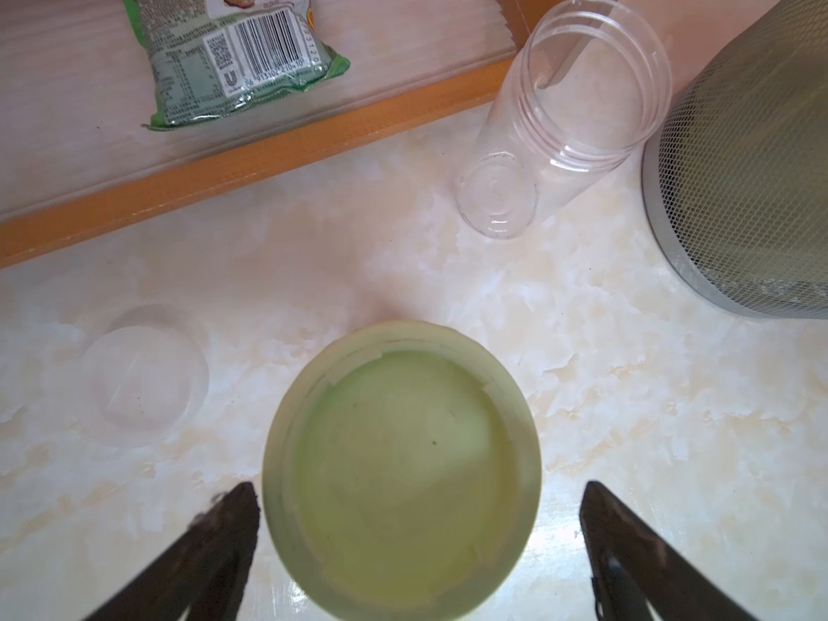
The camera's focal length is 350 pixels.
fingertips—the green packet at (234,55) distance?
It's 23.6 centimeters.

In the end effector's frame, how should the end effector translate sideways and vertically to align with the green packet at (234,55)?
Move the gripper 10.7 centimeters to the left and 11.3 centimeters up.

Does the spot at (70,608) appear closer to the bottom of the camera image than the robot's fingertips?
Yes.

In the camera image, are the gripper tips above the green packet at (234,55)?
No.

